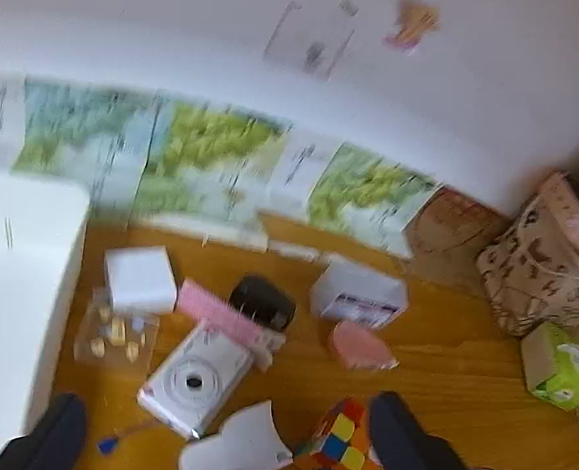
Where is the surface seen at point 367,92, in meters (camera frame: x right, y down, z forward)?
(0.089, -0.158, 0.419)

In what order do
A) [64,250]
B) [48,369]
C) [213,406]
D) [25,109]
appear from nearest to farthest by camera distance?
[48,369], [213,406], [64,250], [25,109]

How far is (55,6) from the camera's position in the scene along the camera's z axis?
30.1cm

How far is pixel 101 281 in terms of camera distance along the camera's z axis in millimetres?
331

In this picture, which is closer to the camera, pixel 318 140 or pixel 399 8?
pixel 399 8

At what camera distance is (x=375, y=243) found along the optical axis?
531mm

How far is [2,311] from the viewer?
0.268m

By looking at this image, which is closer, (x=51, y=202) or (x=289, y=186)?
(x=51, y=202)

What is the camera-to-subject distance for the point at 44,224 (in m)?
0.300

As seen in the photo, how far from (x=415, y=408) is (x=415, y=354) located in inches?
2.68

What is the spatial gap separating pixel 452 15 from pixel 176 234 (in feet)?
1.239

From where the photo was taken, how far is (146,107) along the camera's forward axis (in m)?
0.401

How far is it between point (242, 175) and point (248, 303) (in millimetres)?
189

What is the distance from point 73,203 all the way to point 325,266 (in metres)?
0.284

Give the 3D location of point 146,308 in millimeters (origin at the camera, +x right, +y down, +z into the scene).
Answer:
(-119, 61, 318)

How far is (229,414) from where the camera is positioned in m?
0.299

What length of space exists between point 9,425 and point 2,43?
1.234 ft

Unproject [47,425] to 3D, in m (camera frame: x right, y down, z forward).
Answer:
(-0.058, 0.045, 0.076)

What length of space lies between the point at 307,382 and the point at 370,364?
2.83 inches

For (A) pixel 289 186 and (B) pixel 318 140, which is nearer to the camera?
(B) pixel 318 140

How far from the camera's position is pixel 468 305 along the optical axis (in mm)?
542

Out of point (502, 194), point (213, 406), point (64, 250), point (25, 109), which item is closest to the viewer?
point (213, 406)

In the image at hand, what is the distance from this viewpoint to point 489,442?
393 mm
